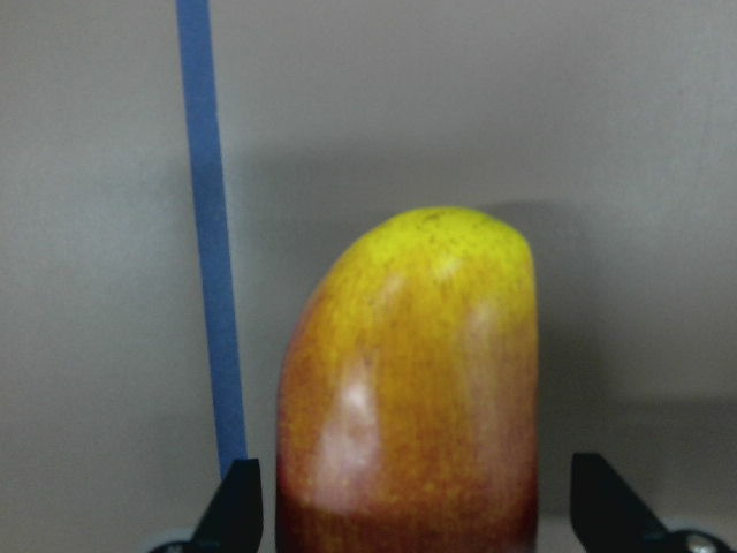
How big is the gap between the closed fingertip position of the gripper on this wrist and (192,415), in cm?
7.1

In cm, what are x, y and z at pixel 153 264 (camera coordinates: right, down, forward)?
(-6.7, -0.3, 16.3)

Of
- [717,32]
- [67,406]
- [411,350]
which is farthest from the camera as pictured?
[67,406]

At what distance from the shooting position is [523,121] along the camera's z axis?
14.3 centimetres

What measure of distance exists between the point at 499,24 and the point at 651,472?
0.131 metres

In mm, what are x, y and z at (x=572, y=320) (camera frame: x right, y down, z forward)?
(55, 13, 148)

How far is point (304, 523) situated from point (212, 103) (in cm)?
11.4

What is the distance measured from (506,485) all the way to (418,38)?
4.45 inches

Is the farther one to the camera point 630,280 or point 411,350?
point 630,280

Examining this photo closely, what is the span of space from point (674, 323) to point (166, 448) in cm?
15.6

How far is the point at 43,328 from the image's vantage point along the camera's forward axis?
17.1 centimetres

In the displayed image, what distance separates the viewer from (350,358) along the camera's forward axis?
108 mm

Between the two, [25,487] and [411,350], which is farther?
[25,487]

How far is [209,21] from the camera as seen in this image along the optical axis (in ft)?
0.492

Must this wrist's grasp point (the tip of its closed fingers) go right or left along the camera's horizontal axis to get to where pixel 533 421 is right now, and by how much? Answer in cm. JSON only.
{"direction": "right", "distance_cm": 2.3}

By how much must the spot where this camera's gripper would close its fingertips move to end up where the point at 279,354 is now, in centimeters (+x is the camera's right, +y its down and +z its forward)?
(-4.0, -3.5, 0.1)

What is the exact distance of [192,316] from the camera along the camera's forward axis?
0.163m

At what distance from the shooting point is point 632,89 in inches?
5.43

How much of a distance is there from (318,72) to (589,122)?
7.4 centimetres

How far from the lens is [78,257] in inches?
6.52

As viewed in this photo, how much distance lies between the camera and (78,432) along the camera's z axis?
0.571 feet

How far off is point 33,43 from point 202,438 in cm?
13.0

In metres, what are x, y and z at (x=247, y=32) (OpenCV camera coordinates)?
(-0.035, -0.068, 0.149)

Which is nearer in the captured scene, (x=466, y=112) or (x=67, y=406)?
(x=466, y=112)

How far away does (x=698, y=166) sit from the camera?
13.8cm

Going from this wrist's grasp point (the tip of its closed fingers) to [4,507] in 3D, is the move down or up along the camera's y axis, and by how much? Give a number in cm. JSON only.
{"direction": "down", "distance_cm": 2.1}

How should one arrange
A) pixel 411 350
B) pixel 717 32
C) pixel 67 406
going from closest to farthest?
pixel 411 350
pixel 717 32
pixel 67 406
